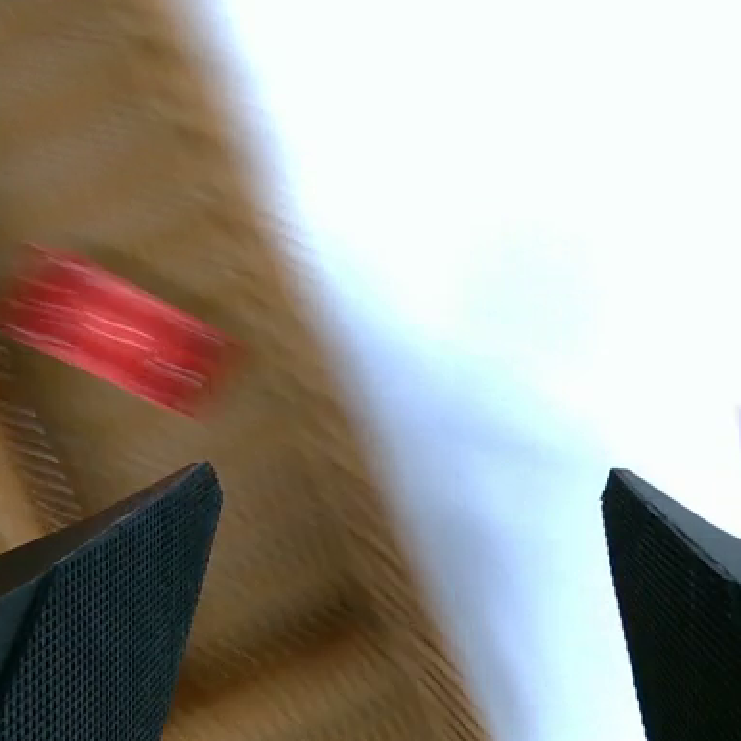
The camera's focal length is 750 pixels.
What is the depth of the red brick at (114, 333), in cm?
25.3
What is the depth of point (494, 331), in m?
0.307
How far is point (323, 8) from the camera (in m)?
0.280
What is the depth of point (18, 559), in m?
0.096
